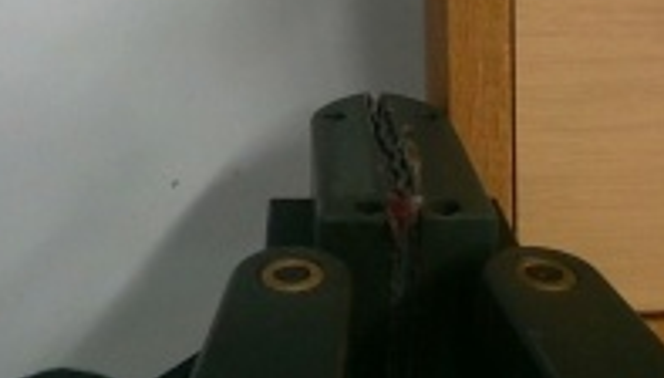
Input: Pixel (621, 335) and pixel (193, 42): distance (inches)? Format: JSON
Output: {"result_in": 3.6}
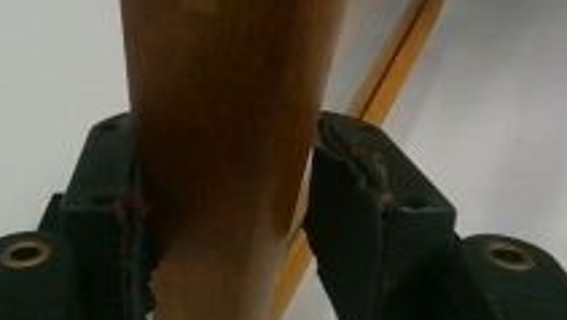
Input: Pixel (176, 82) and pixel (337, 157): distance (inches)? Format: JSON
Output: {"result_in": 1.2}
